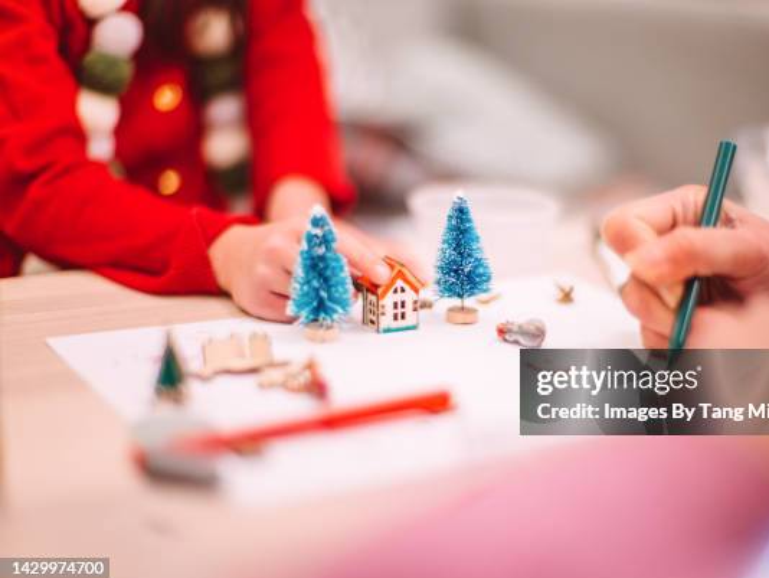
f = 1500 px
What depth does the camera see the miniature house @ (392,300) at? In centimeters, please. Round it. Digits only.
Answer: 84
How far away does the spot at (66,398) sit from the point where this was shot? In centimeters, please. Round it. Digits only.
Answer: 73
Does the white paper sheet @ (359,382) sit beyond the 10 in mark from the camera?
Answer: yes
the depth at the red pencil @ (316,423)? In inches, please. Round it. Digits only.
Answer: 28
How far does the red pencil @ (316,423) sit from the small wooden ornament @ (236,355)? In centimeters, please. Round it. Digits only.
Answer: 9
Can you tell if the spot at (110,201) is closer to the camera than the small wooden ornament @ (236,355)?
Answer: no
